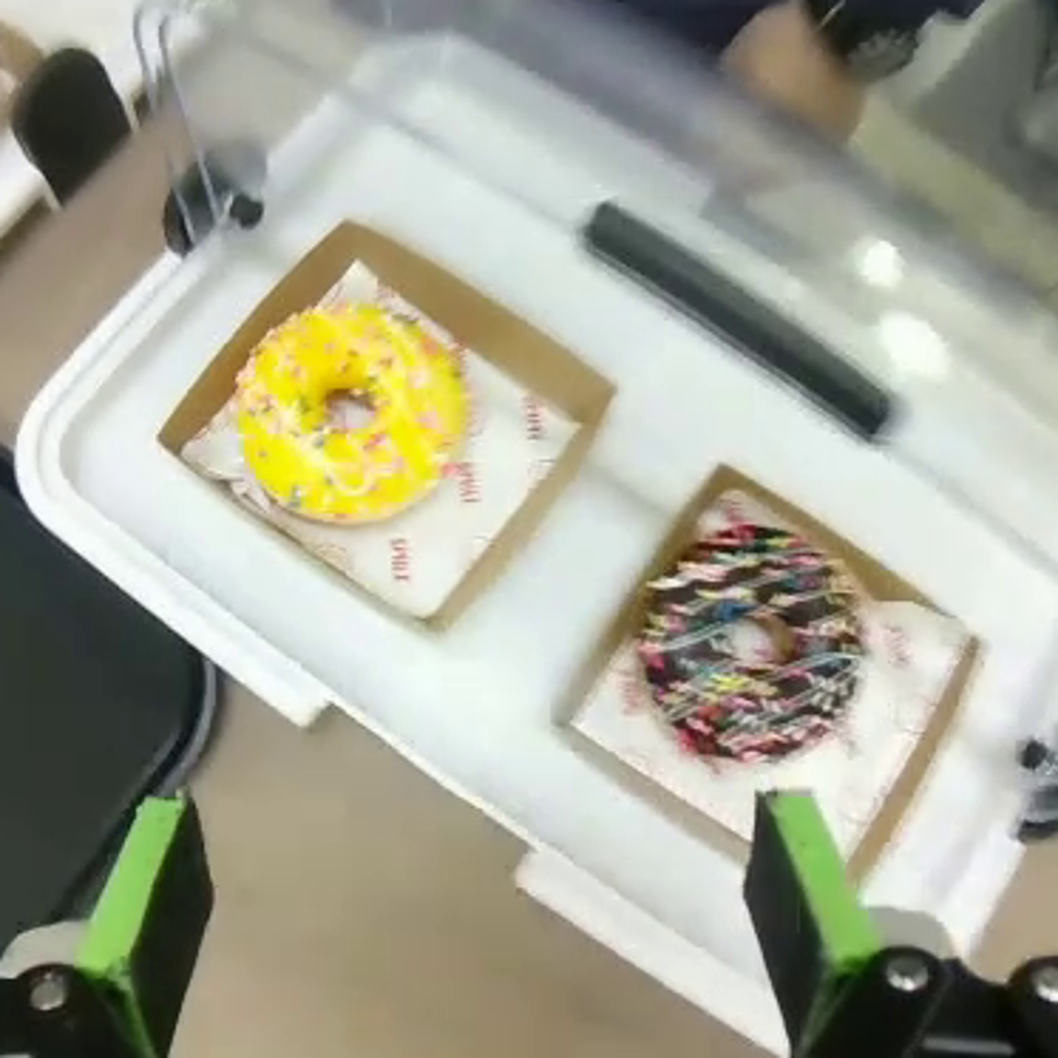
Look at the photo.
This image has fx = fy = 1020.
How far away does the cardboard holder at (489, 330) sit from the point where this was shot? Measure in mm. About 429mm from the camera.
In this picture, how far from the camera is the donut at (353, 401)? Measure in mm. 423mm, roughly.
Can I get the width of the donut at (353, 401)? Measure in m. Close to 0.092m.
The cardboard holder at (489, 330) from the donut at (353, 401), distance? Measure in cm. That's roughly 6.5cm.
